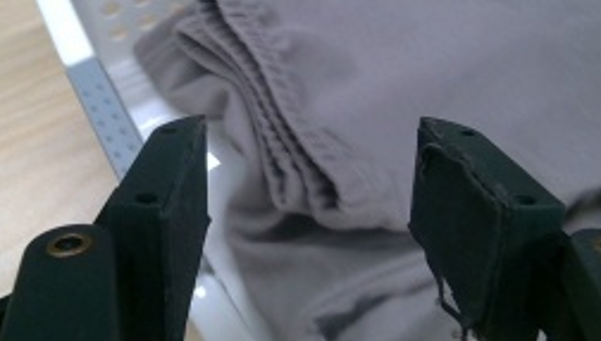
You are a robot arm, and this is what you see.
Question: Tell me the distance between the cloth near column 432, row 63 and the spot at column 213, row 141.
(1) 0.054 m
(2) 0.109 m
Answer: (2)

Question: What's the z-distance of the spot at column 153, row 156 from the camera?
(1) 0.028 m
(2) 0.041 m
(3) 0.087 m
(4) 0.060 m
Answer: (3)

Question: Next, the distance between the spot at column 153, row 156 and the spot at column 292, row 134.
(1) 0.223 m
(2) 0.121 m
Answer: (2)

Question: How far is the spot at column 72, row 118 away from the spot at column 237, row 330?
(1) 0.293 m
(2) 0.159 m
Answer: (2)

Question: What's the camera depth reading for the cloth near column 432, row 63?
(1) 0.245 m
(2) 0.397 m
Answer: (1)

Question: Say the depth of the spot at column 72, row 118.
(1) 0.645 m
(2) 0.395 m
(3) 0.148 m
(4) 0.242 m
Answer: (4)

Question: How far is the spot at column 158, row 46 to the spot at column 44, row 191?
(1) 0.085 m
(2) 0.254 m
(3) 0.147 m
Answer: (1)

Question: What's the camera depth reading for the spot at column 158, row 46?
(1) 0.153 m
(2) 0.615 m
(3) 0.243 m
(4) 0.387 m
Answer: (3)

